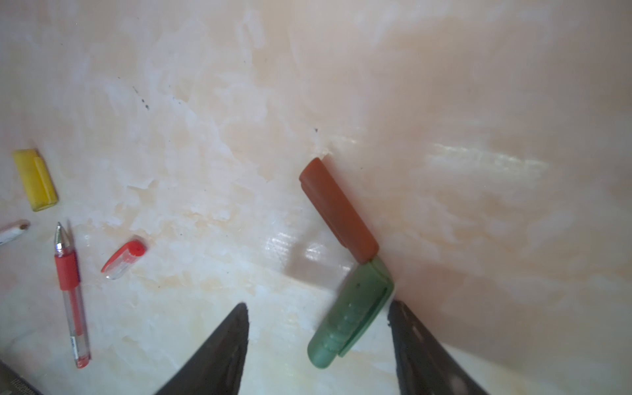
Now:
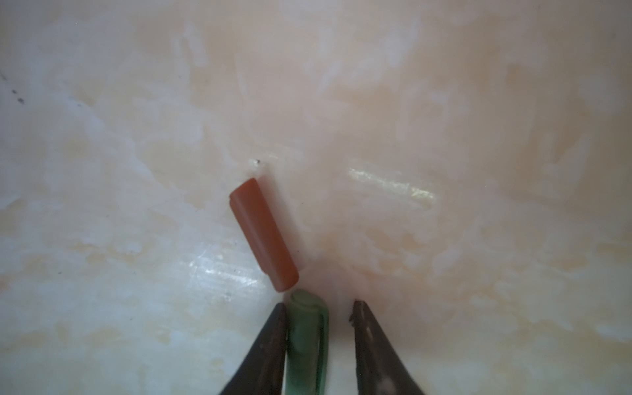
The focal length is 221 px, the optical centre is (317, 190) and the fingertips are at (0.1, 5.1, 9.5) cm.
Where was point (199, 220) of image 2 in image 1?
[270, 190]
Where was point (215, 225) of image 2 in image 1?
[283, 195]
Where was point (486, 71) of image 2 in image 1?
out of view
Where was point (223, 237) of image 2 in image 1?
[290, 205]
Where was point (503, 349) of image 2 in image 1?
out of view
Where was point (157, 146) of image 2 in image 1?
[233, 128]
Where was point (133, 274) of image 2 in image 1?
[226, 236]
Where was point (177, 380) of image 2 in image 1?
[264, 327]
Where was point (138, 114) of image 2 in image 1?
[218, 102]
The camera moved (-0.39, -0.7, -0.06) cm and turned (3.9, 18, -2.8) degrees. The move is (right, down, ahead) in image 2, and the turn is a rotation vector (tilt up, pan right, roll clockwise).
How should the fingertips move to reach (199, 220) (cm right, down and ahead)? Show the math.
Same point in image 1: (270, 190)
Lens distortion: small, but non-square pixels can throw off triangulation
Estimated depth ≈ 9.4 cm
Right of the camera = (x - centre x) × depth / focal length = (199 - 317) × 9.4 / 221 = -5.0 cm
Down from the camera = (y - centre y) × depth / focal length = (220 - 190) × 9.4 / 221 = 1.3 cm
Offset = (right, down, depth) - fingertips = (-5.0, 1.3, 9.4) - (0.1, 5.1, 9.5) = (-5.1, -3.8, -0.1) cm
Between the fingers? no
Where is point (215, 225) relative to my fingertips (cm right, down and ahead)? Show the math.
Same point in image 1: (283, 195)
Lens distortion: small
Without the rotation = (283, 195) rotated by (-3.9, -18, 2.8) degrees = (205, 208)
Shift in y = 208 - 225 = -17 px
Pixels from centre = 208 - 190 = 18 px
Depth = (focal length × move down - pixels from centre × move ahead) / shift = (221 × (-0.7) - 18 × (-0.06)) / (-17) = (-154.7 - (-1.08)) / (-17) = -153.62 / (-17) = 9.0 cm
Right of the camera = (x - centre x) × depth / focal length = (215 - 317) × 9.0 / 221 = -4.2 cm
Down from the camera = (y - centre y) × depth / focal length = (225 - 190) × 9.0 / 221 = 1.4 cm
Offset = (right, down, depth) - fingertips = (-4.2, 1.4, 9.0) - (0.1, 5.1, 9.5) = (-4.3, -3.7, -0.5) cm
Between the fingers? no
